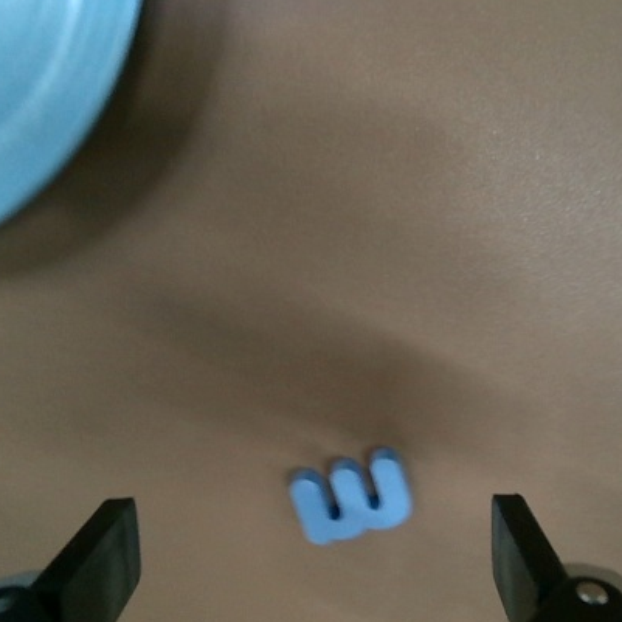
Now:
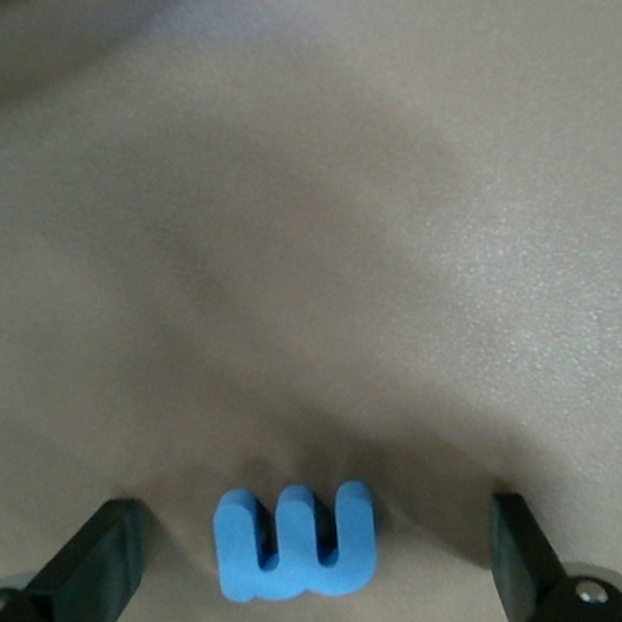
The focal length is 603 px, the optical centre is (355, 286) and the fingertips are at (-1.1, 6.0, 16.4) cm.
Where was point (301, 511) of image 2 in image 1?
[348, 476]
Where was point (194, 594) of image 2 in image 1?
[290, 544]
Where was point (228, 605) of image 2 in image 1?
[316, 548]
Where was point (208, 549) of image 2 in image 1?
[291, 513]
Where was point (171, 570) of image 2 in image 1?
[268, 530]
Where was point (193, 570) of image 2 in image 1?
[283, 528]
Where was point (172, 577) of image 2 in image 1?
[272, 535]
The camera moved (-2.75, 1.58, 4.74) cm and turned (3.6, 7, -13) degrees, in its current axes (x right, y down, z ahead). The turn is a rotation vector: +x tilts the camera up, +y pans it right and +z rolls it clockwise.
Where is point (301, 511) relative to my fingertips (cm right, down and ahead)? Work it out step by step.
In image 1: (348, 476)
Lens distortion: small
Corrected for the turn = (348, 476) rotated by (-3.6, -7, 13) degrees = (225, 506)
Disparity in x = 225 − 301 = -76 px
Pixels from centre = 225 − 355 = -130 px
Depth = (focal length × move right − pixels from centre × move ahead) ÷ disparity = (603 × (-2.75) − (-130) × 4.74) ÷ (-76) = (-1658.25 − (-616.2)) ÷ (-76) = -1042.05 ÷ (-76) = 13.7 cm
Right of the camera = (x − centre x) × depth ÷ focal length = (301 − 355) × 13.7 ÷ 603 = -1.2 cm
Down from the camera = (y − centre y) × depth ÷ focal length = (511 − 286) × 13.7 ÷ 603 = 5.1 cm
Offset = (right, down, depth) − fingertips = (-1.2, 5.1, 13.7) − (-1.1, 6.0, 16.4) = (-0.1, -0.9, -2.7) cm
Is that point where the fingertips would close? maybe
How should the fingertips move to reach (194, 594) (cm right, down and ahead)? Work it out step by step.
In image 1: (290, 544)
Lens distortion: small
Corrected for the turn = (290, 544) rotated by (-3.6, -7, 13) degrees = (147, 566)
Disparity in x = 147 − 194 = -47 px
Pixels from centre = 147 − 355 = -208 px
Depth = (focal length × move right − pixels from centre × move ahead) ÷ disparity = (603 × (-2.75) − (-208) × 4.74) ÷ (-47) = (-1658.25 − (-985.92)) ÷ (-47) = -672.33 ÷ (-47) = 14.3 cm
Right of the camera = (x − centre x) × depth ÷ focal length = (194 − 355) × 14.3 ÷ 603 = -3.8 cm
Down from the camera = (y − centre y) × depth ÷ focal length = (594 − 286) × 14.3 ÷ 603 = 7.3 cm
Offset = (right, down, depth) − fingertips = (-3.8, 7.3, 14.3) − (-1.1, 6.0, 16.4) = (-2.7, 1.3, -2.1) cm
Is that point where the fingertips would close? maybe
